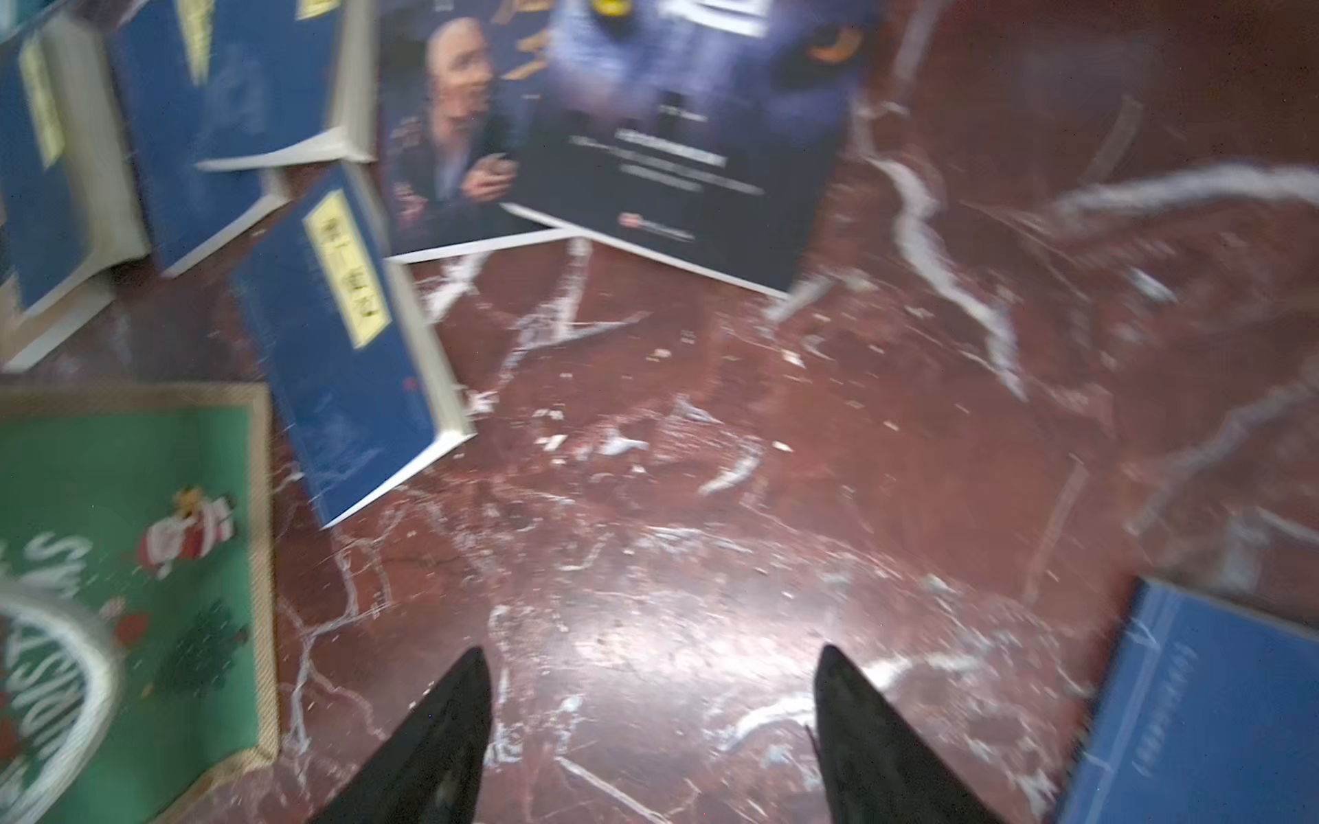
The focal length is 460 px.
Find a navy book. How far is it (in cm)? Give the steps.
Location: (354, 367)
Opposite edges: (294, 207), (398, 482)
Span in pixels = √((398 - 294)² + (482 - 207)²) = 294 px
Actual span ≈ 18.7 cm
Depth = focal length × actual span / span in pixels = 460 × 18.7 / 294 = 29.3 cm
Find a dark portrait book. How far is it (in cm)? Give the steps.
Location: (693, 104)
Opposite edges: (548, 65), (835, 151)
Span in pixels = √((835 - 548)² + (151 - 65)²) = 300 px
Actual span ≈ 14.2 cm
Depth = focal length × actual span / span in pixels = 460 × 14.2 / 300 = 21.8 cm
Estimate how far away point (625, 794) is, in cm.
25.4
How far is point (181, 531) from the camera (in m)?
0.297
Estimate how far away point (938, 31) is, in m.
0.204
